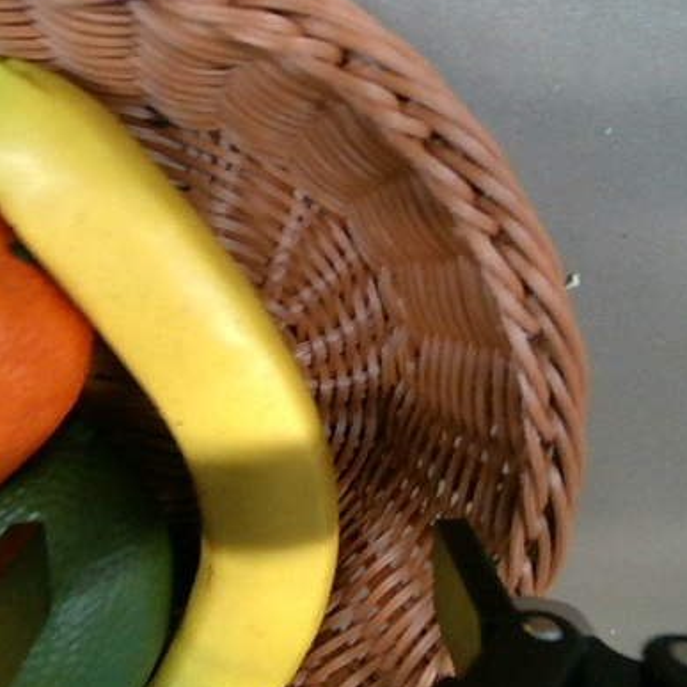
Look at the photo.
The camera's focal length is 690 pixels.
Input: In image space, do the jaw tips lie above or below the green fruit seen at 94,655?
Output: The jaw tips appear above the green fruit seen at 94,655 in the image.
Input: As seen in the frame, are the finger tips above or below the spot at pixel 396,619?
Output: In the frame, the finger tips are above the spot at pixel 396,619.
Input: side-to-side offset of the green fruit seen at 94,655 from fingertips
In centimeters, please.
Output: That's 3.6cm to the left.
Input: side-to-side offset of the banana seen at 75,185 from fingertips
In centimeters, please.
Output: That's 3.2cm to the left.
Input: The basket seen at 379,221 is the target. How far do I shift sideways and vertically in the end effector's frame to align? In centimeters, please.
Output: It's 3.4cm to the right and 7.5cm up.
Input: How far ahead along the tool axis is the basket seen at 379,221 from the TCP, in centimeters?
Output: Something like 1.8cm.
